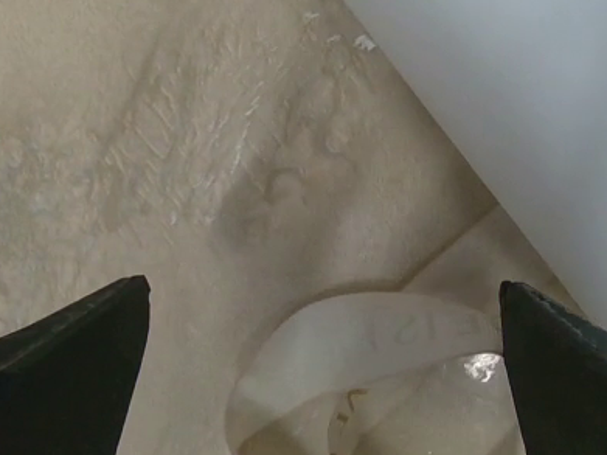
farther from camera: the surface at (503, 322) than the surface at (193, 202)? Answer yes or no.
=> No
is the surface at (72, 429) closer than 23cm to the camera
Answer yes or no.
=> Yes
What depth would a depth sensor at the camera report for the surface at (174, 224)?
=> 18.4cm
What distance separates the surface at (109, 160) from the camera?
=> 18.4cm
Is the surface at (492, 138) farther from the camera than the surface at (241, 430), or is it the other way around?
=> The surface at (241, 430)
